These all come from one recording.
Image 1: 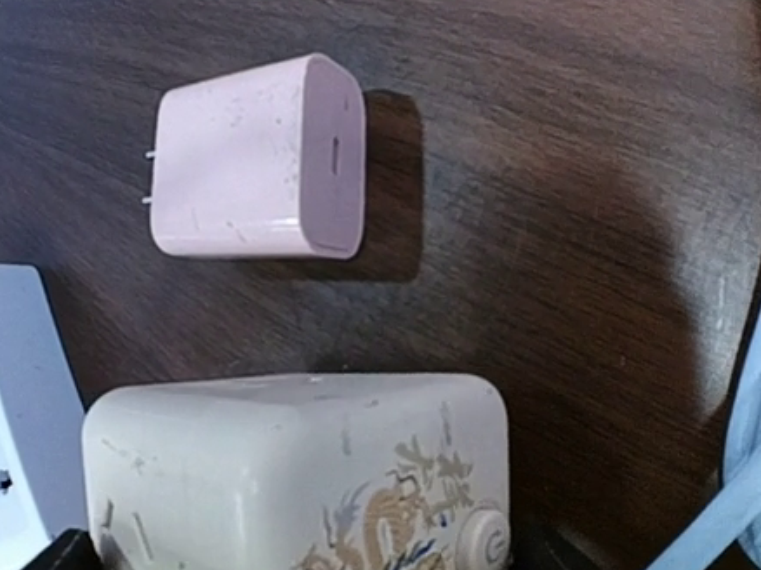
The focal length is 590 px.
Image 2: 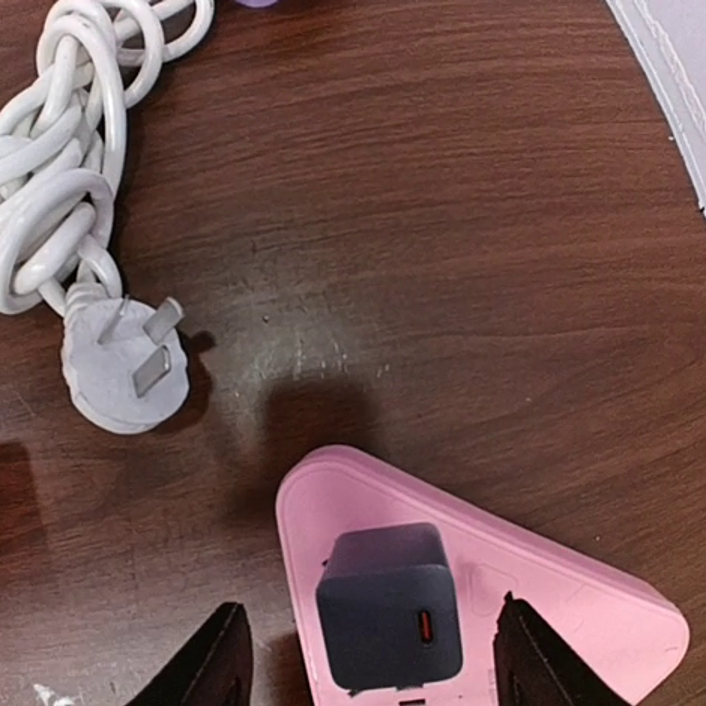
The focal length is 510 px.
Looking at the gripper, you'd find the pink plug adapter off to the right in this shot.
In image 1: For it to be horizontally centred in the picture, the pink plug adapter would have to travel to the right.
